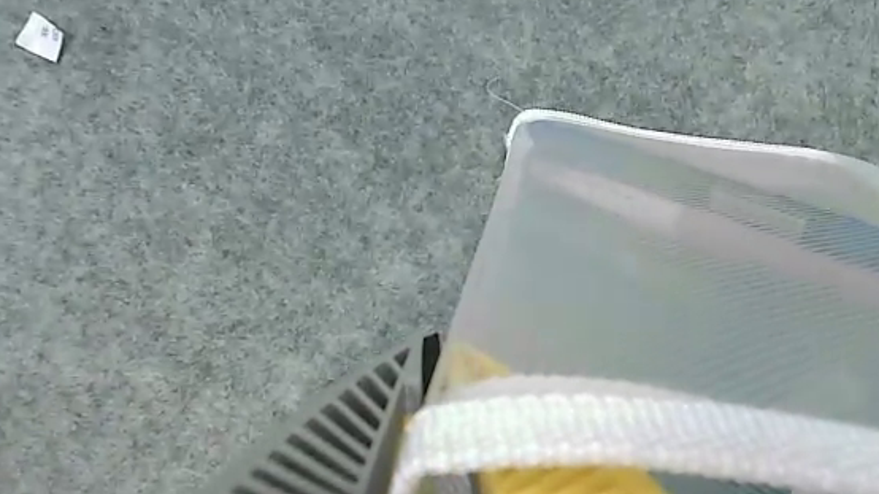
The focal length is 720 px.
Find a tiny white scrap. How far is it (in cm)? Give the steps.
Pixel: (42, 35)
Opposite edges: (24, 27), (62, 50)
Size in the image = sqrt((62 - 24)^2 + (50 - 27)^2) = 44 px
Actual size ≈ 1.4 cm
Depth = focal length * actual size / size in the image = 720 * 1.4 / 44 = 22.9 cm
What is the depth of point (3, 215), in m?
0.249
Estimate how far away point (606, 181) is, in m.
0.194
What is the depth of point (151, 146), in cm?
25.2
